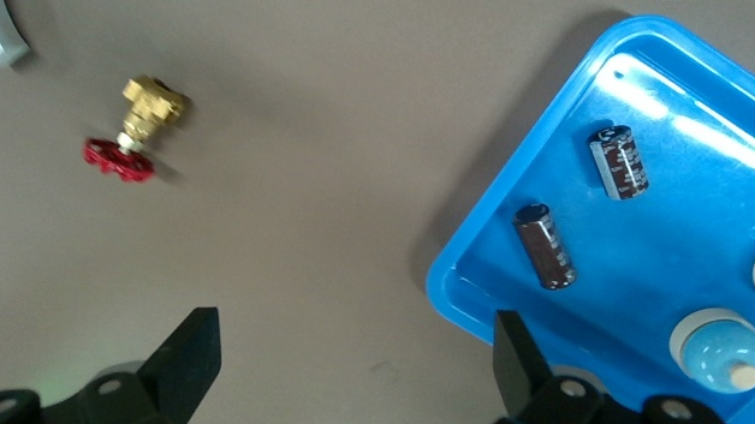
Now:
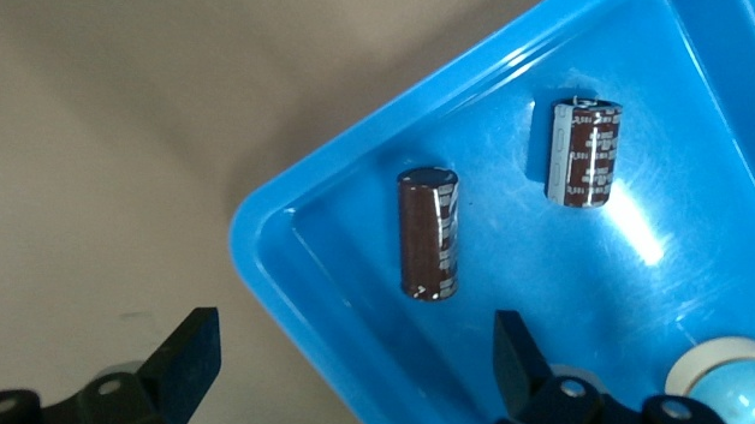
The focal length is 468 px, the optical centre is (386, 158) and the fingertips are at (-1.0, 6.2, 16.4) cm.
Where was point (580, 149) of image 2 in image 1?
[615, 165]
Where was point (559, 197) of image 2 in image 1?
[616, 195]
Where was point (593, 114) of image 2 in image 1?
[614, 143]
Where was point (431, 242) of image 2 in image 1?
[549, 252]
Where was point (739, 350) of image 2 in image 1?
out of view
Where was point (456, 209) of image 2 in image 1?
[555, 225]
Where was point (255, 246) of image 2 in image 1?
[445, 295]
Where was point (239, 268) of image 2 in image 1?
[441, 311]
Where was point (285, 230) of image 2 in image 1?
[455, 278]
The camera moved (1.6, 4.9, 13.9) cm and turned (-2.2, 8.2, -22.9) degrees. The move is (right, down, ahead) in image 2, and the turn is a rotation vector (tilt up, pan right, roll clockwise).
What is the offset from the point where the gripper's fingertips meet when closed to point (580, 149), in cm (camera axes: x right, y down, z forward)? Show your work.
In image 1: (615, 165)
Lens distortion: small
Without the rotation = (615, 165) rotated by (2.2, -8.2, 22.9) degrees = (522, 218)
Disparity in y = 218 - 149 = 69 px
Pixels from centre = 218 - 158 = 60 px
Depth = (focal length * move down - pixels from centre * move ahead) / disparity = (468 * 4.9 - 60 * 13.9) / 69 = (2293.2 - 834) / 69 = 1459.2 / 69 = 21.1 cm
Right of the camera = (x - centre x) * depth / focal length = (580 - 386) * 21.1 / 468 = 8.7 cm
Down from the camera = (y - centre y) * depth / focal length = (149 - 158) * 21.1 / 468 = -0.4 cm
From the fingertips = (right, down, depth) - fingertips = (8.7, -0.4, 21.1) - (-1.0, 6.2, 16.4) = (9.7, -6.6, 4.7) cm
Between the fingers? no
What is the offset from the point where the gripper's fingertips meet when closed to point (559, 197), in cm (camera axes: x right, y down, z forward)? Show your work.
In image 1: (616, 195)
Lens distortion: small
Without the rotation = (616, 195) rotated by (2.2, -8.2, 22.9) degrees = (512, 245)
Disparity in y = 245 - 197 = 48 px
Pixels from centre = 245 - 158 = 87 px
Depth = (focal length * move down - pixels from centre * move ahead) / disparity = (468 * 4.9 - 87 * 13.9) / 48 = (2293.2 - 1209.3) / 48 = 1083.9 / 48 = 22.6 cm
Right of the camera = (x - centre x) * depth / focal length = (559 - 386) * 22.6 / 468 = 8.4 cm
Down from the camera = (y - centre y) * depth / focal length = (197 - 158) * 22.6 / 468 = 1.9 cm
From the fingertips = (right, down, depth) - fingertips = (8.4, 1.9, 22.6) - (-1.0, 6.2, 16.4) = (9.4, -4.3, 6.2) cm
Between the fingers? no
